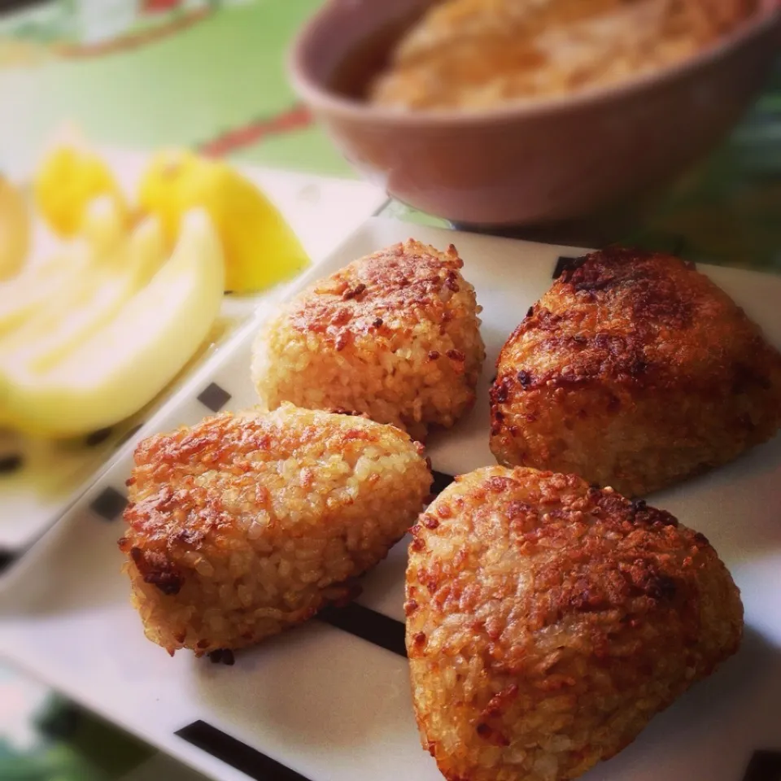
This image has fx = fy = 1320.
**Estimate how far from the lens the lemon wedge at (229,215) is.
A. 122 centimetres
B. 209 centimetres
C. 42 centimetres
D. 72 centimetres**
C

